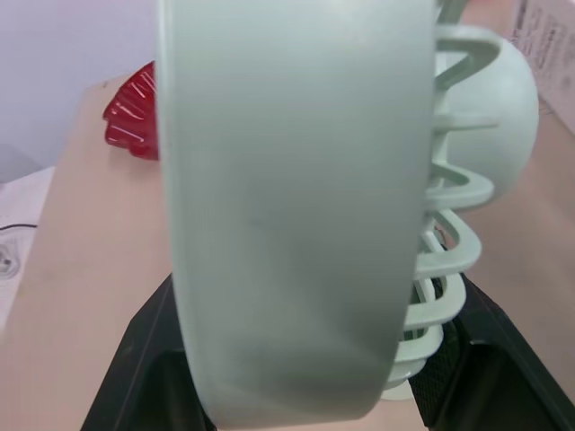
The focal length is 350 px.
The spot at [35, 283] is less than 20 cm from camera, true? no
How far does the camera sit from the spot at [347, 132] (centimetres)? 5.3 cm
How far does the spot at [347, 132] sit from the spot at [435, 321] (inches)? 1.4 in
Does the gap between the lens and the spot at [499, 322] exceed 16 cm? no
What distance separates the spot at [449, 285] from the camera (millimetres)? 67 mm
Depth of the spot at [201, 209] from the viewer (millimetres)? 54 mm
